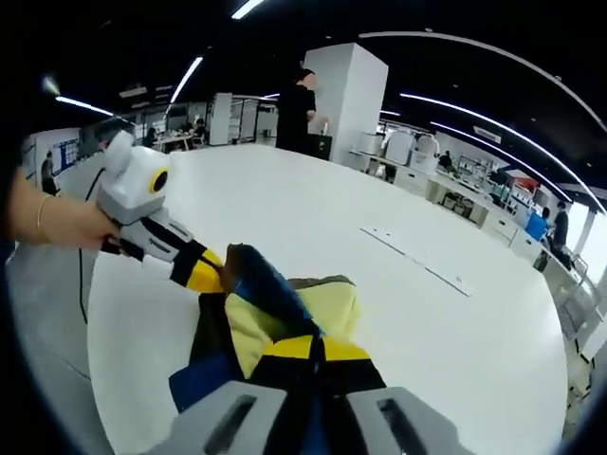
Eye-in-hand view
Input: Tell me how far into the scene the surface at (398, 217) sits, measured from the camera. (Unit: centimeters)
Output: 58.4
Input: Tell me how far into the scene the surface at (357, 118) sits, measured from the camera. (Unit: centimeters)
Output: 240.4
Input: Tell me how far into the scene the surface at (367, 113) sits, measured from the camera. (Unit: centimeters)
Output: 245.7
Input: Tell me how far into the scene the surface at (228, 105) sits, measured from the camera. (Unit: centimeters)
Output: 461.2
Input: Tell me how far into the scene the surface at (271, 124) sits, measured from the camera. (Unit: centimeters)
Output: 526.5
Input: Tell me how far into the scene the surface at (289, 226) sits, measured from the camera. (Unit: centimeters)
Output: 42.7
